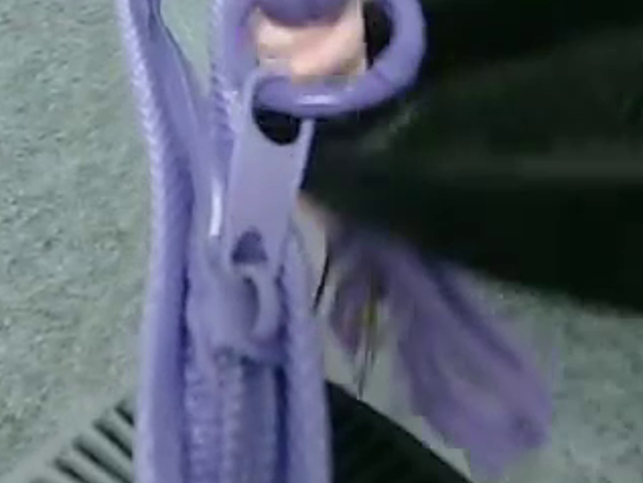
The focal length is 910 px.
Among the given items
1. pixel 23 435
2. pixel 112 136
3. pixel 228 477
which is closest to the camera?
pixel 228 477

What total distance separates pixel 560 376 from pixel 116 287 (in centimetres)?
16.7

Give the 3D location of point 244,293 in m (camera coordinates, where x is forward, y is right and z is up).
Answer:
(0.105, -0.009, -0.006)

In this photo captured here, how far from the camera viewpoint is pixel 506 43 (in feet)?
0.42

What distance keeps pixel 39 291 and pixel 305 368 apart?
0.885 ft

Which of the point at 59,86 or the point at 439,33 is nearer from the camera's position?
the point at 439,33

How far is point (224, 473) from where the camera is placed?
9.9cm

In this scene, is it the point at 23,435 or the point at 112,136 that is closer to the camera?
the point at 23,435

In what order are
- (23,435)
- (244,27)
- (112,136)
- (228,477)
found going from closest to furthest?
(228,477) < (244,27) < (23,435) < (112,136)

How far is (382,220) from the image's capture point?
11.7cm

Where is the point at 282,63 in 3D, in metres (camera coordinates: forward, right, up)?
(0.123, -0.005, 0.024)

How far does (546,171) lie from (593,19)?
37 mm

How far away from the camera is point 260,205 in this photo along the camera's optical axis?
0.11m

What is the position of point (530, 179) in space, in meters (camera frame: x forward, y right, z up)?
(0.096, 0.022, 0.006)

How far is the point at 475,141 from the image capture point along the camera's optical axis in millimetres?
104

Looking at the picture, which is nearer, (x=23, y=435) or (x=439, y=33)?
(x=439, y=33)

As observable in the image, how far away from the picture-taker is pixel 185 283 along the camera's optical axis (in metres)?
0.11

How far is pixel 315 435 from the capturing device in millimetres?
103

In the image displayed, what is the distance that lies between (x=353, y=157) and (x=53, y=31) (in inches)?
14.81

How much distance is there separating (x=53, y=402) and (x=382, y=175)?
24.2cm

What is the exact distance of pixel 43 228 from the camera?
1.223ft

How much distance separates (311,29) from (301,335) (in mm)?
44

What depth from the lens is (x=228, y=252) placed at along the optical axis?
0.353ft
